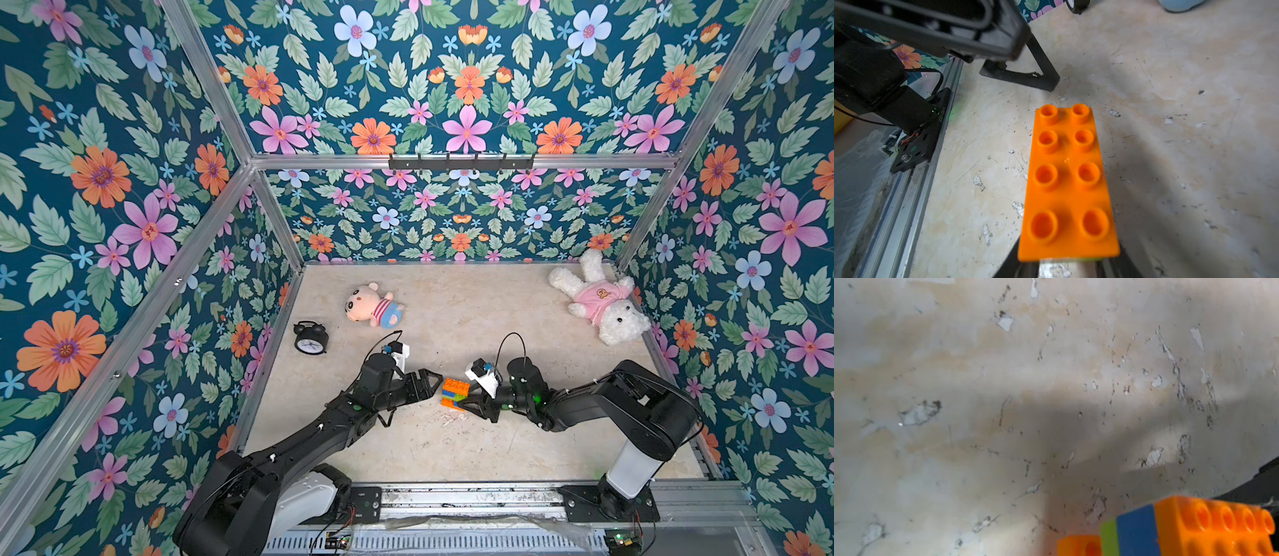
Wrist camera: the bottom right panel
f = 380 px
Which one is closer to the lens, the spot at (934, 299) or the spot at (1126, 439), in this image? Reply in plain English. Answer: That would be the spot at (934, 299).
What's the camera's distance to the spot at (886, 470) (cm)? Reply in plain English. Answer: Depth: 15.4 cm.
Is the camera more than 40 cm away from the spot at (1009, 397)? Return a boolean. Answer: False
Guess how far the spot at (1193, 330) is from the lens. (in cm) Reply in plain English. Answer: Roughly 27.4 cm.
